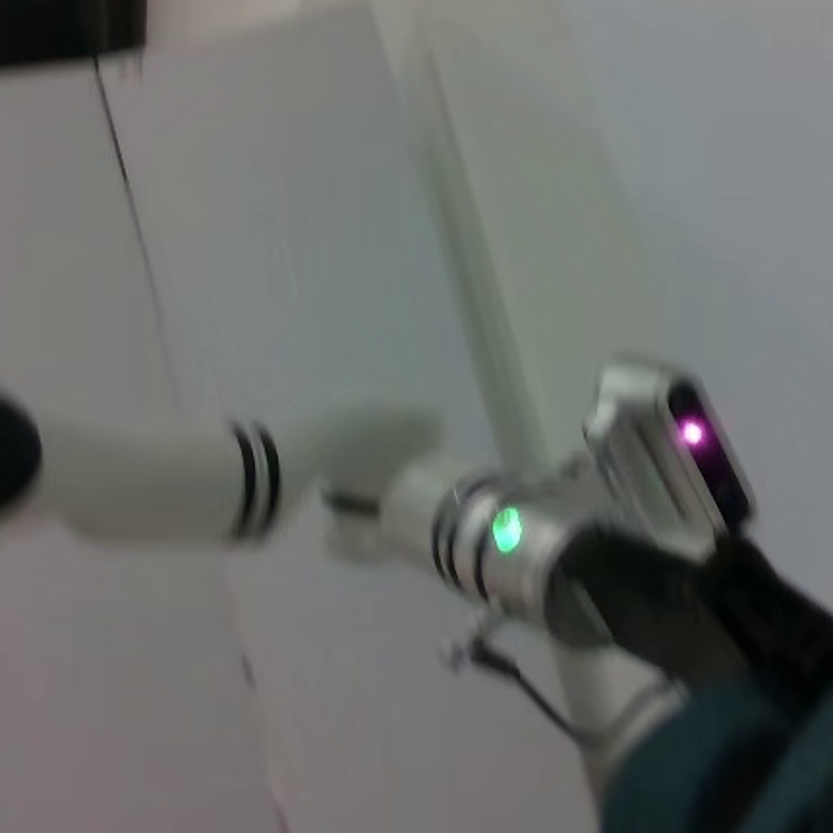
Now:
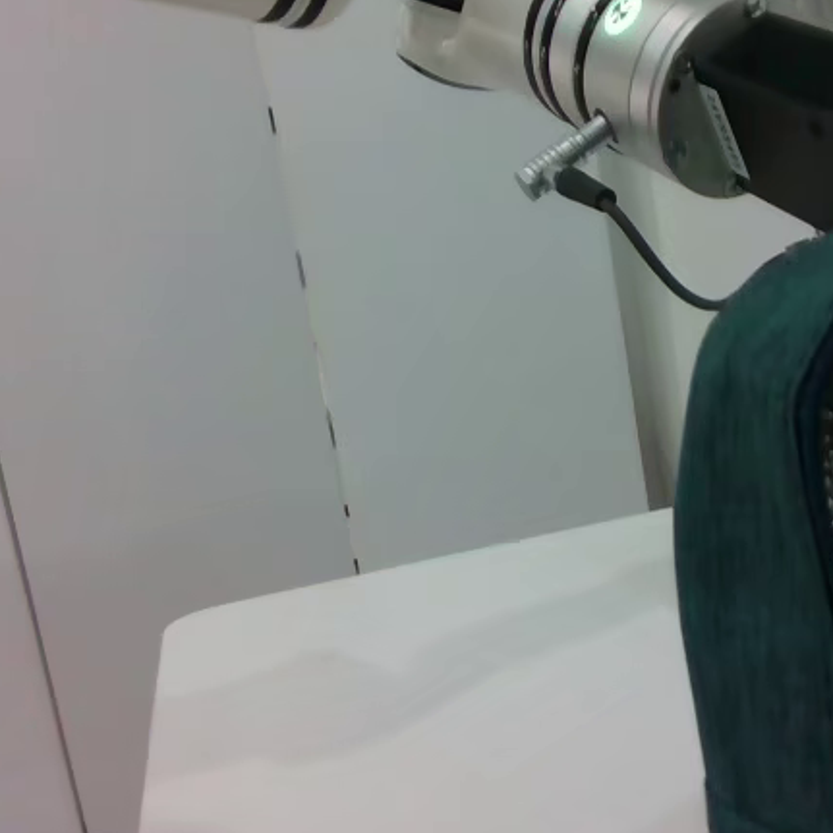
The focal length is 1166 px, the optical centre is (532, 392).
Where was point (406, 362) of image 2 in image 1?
[372, 761]
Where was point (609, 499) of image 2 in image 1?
out of view
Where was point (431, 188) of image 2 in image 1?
[381, 588]
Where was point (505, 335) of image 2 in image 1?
[465, 720]
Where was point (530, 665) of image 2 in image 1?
out of view
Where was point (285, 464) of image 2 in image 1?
out of view
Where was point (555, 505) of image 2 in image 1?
out of view
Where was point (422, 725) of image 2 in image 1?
out of view
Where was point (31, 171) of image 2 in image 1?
[3, 625]
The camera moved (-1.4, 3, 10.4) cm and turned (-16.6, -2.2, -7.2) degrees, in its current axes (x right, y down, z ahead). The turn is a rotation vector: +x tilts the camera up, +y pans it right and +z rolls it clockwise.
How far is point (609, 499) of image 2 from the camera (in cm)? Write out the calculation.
In image 1: out of view, so can't triangulate
Depth by eye ≈ 132.3 cm
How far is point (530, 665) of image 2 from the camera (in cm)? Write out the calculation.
In image 1: out of view, so can't triangulate
Depth by eye ≈ 52.3 cm
